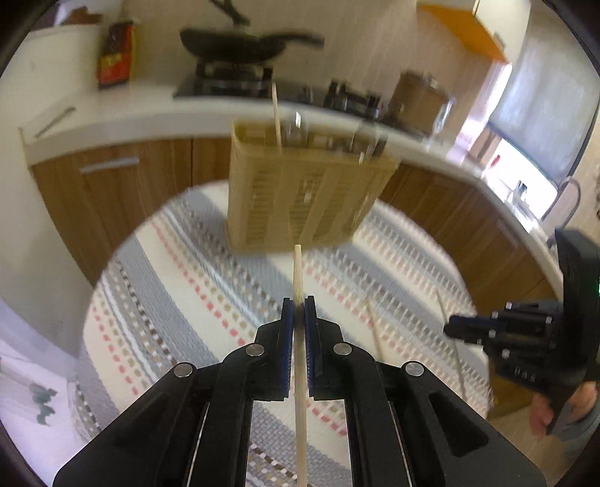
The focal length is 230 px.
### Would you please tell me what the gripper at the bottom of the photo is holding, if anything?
It appears to be holding a thin, pale wooden stick, like a chopstick, between its black jaws.

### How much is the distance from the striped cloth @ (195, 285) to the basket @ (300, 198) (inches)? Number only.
5.9

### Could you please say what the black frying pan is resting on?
The black frying pan is on the stove, which is set into the white countertop.

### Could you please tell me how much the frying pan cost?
I'm sorry, but the photo can't show what the frying pan cost.

